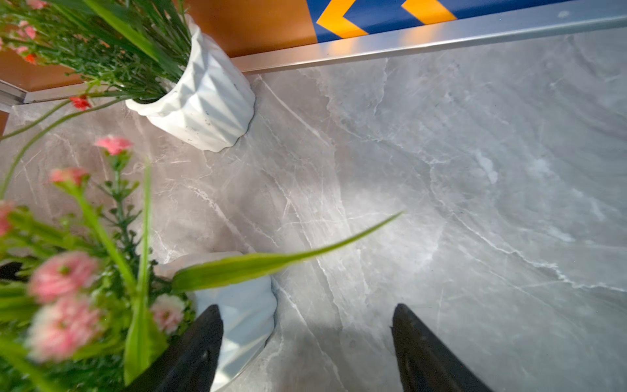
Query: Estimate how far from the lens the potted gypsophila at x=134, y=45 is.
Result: roughly 0.141 metres
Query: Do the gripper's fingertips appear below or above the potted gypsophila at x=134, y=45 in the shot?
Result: below
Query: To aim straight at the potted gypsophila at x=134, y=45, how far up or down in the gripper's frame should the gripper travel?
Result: up 0.103 metres
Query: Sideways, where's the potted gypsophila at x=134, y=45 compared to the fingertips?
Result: left 0.112 metres
